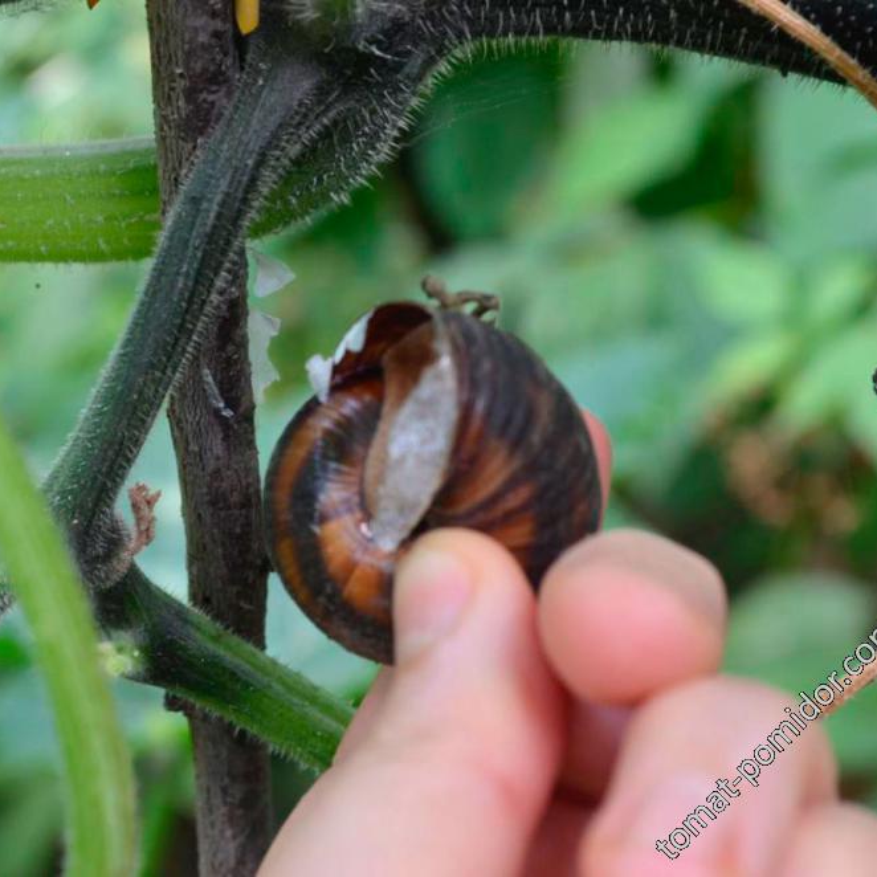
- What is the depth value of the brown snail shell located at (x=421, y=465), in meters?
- That's 0.23 m.
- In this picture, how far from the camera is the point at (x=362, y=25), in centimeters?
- Its depth is about 26 cm.
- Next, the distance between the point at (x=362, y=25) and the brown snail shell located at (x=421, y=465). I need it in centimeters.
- approx 6 cm
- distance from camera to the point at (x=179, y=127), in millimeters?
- It's roughly 272 mm from the lens.
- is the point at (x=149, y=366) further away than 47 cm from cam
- No.
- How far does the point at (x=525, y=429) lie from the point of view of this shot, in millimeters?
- Looks like 234 mm.
